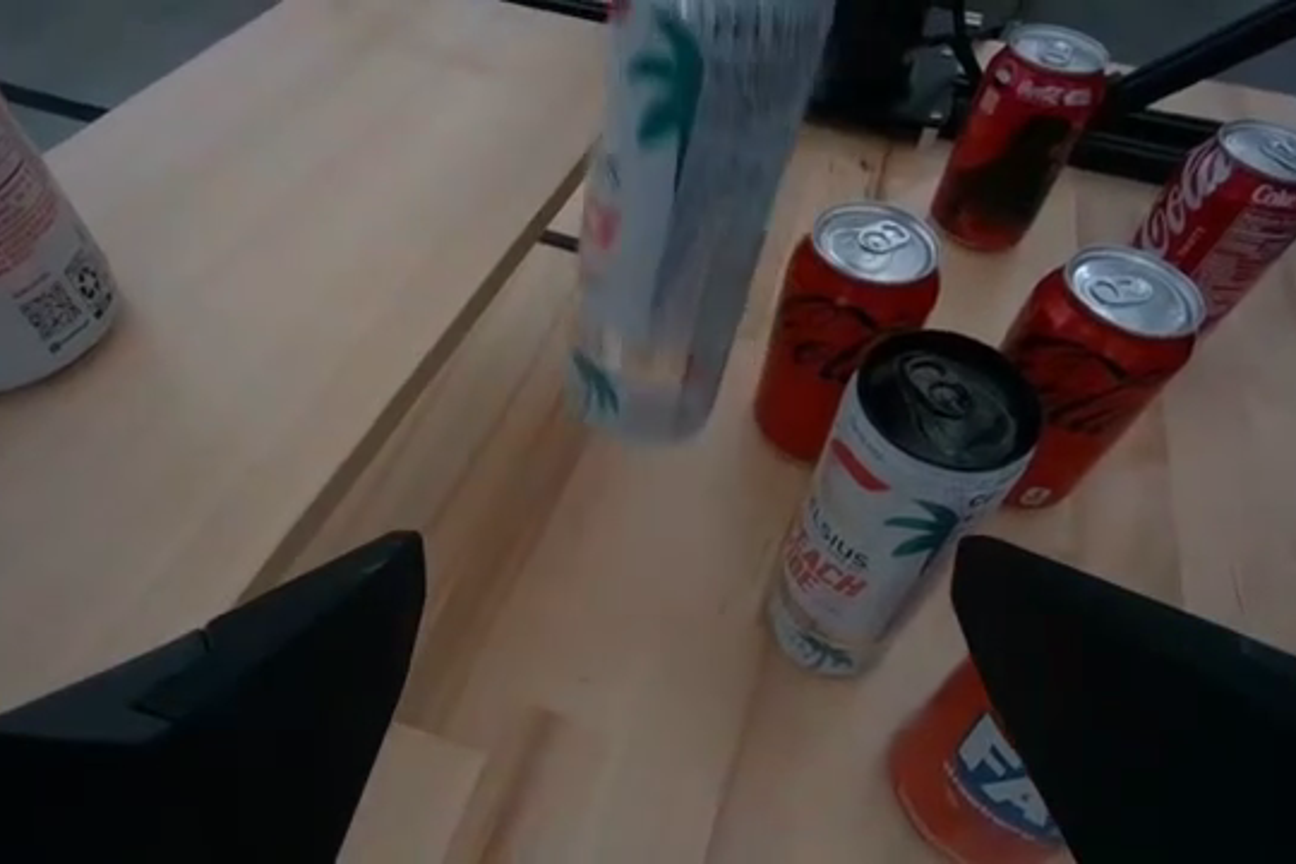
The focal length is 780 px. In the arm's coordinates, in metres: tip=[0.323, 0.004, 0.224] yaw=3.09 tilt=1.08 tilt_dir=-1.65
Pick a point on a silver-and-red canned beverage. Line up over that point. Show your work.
Silver-and-red canned beverage: at (1242, 200)
Spot straight below the gripper: below the image
Gap right in the image ≈ 0.298 m
Gap up in the image ≈ 0.285 m
Image right, in the arm's axes = (cos(yaw), sin(yaw)) = (cos(3.09), sin(3.09)) = (-0.999, 0.052)
Image up, in the arm's axes = (-sin(yaw), cos(yaw)) = (-0.052, -0.999)
Move = gap right · image right + gap up · image up = 0.298 · (-0.999, 0.052) + 0.285 · (-0.052, -0.999) = (-0.313, -0.269) m
Goal = tip + move = (0.323, 0.004) + (-0.313, -0.269) = (0.010, -0.265) m
Length of the move = √((-0.313)² + (-0.269)²) = 0.413 m
Lined up already (within 0.02 m)? 0.413 ≥ 0.02, so no
